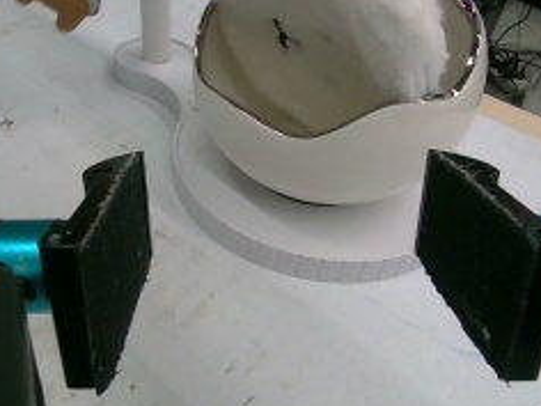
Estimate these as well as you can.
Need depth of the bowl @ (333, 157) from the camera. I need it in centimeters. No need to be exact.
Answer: Roughly 20 cm.
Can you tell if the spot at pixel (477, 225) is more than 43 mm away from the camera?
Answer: yes
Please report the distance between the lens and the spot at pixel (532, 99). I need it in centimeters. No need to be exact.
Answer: Looks like 165 cm.
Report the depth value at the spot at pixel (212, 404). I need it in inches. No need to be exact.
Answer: It's roughly 7 in from the lens.
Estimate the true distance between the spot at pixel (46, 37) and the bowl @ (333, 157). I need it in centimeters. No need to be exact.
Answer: I'd say 29 cm.
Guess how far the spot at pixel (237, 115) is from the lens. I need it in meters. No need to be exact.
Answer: Estimated at 0.21 m.
